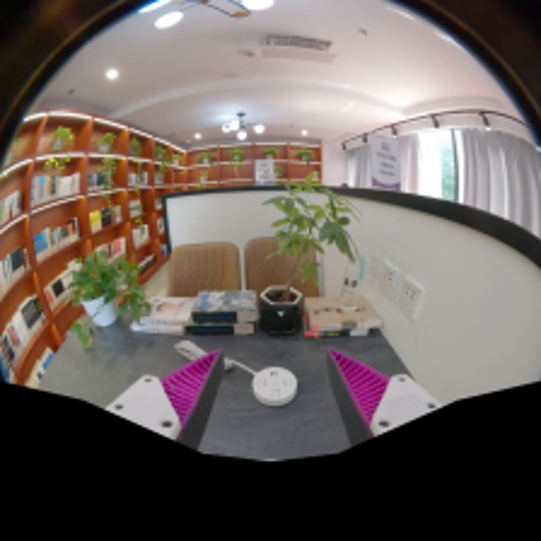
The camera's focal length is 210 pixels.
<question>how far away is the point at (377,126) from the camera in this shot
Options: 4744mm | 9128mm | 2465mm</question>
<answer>2465mm</answer>
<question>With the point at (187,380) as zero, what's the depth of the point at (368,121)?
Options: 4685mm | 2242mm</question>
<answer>2242mm</answer>
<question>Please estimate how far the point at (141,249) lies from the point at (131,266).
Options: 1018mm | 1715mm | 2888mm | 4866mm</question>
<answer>2888mm</answer>
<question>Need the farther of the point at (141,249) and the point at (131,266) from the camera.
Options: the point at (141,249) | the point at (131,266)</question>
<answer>the point at (141,249)</answer>
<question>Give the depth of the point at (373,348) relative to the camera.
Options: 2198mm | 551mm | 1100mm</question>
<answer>551mm</answer>
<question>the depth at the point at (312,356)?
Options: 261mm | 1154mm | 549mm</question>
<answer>549mm</answer>
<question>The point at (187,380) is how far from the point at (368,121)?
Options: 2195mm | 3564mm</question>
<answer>3564mm</answer>
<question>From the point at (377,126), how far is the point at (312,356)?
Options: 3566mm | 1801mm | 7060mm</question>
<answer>3566mm</answer>
